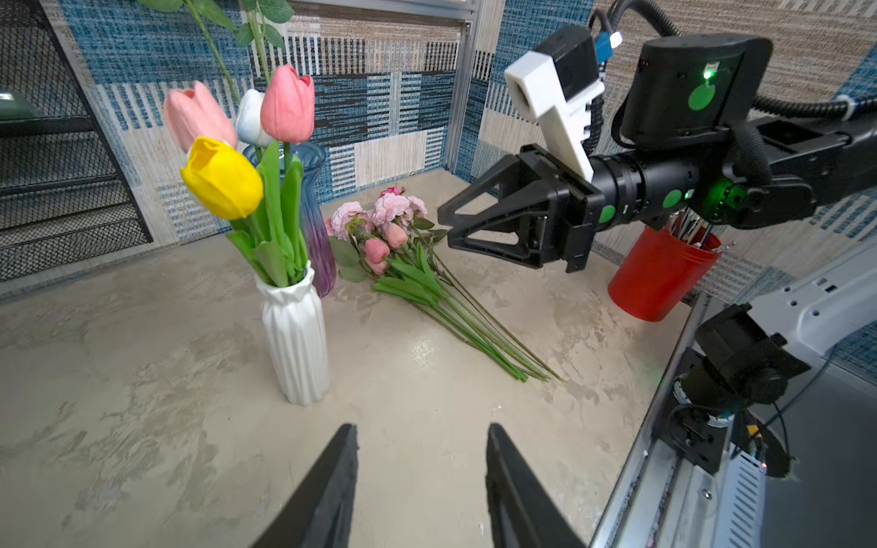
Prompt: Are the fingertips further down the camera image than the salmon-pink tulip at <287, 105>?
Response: yes

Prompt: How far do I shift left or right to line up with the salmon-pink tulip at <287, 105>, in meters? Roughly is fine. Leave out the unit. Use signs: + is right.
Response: -0.09

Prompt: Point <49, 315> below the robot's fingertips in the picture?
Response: no

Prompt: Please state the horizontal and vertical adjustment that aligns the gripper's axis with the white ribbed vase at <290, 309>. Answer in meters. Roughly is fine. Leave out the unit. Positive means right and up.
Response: [-0.13, -0.08]

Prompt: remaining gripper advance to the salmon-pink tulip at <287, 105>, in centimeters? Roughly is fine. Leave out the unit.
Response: 16

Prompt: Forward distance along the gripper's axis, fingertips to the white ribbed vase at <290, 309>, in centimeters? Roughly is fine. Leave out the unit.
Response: 18

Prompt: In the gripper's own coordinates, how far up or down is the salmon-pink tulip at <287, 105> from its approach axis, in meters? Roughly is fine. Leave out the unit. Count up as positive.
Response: 0.08

